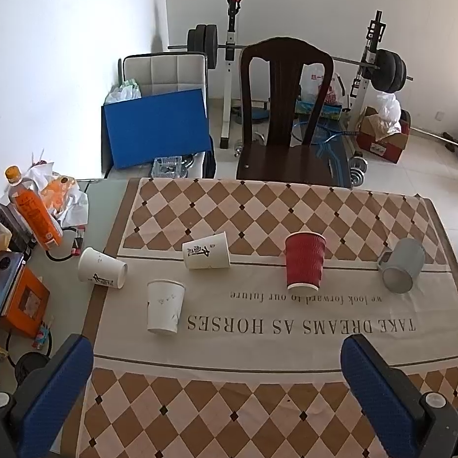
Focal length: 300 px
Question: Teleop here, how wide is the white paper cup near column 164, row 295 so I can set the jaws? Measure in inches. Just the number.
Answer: 2.4

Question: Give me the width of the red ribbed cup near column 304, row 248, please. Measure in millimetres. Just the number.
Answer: 73

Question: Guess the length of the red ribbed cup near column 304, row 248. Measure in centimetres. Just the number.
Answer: 12.3

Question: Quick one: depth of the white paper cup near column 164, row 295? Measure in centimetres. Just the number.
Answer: 52.5

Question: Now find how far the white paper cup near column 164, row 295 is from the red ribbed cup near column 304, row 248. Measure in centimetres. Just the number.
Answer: 27.7

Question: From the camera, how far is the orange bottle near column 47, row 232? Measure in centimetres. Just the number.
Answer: 61.0

